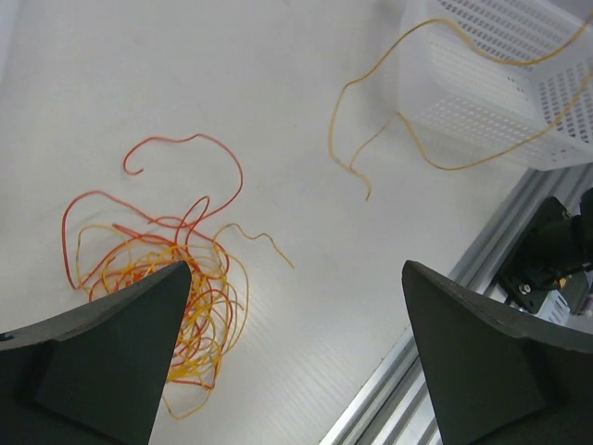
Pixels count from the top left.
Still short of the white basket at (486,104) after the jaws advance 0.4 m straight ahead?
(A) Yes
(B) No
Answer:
B
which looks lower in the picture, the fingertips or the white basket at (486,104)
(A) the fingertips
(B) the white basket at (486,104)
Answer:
A
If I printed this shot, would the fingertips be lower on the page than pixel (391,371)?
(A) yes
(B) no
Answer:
B
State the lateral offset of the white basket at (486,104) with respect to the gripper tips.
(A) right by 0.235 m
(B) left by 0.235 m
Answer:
A
